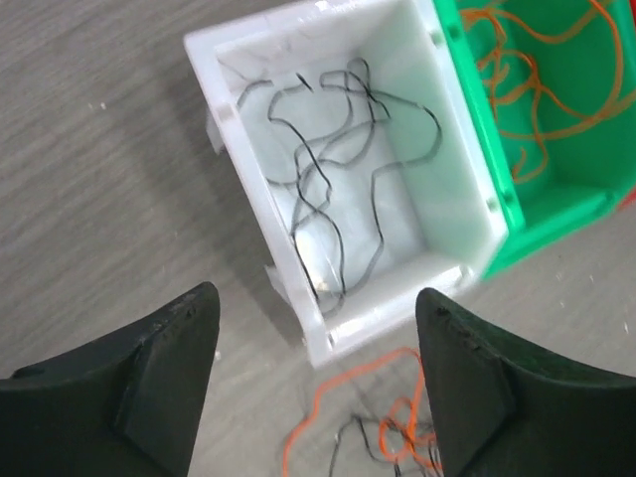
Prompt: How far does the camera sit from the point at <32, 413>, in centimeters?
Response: 5.4 cm.

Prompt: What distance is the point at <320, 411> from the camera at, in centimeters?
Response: 28.9 cm.

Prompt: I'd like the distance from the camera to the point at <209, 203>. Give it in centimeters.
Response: 26.2 cm.

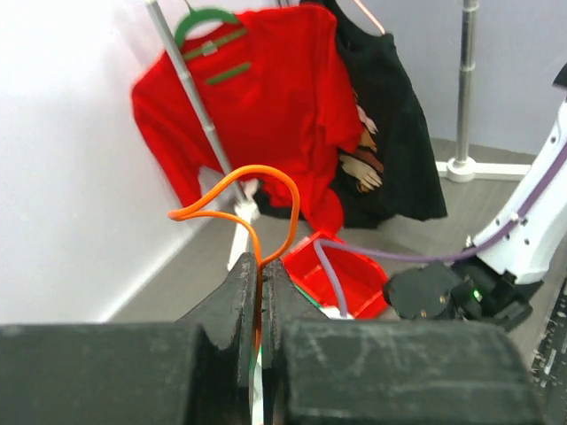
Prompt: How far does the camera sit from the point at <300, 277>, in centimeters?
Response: 75.4 cm.

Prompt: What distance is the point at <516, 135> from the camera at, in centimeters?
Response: 87.1 cm.

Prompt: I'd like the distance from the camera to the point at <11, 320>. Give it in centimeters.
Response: 66.9 cm.

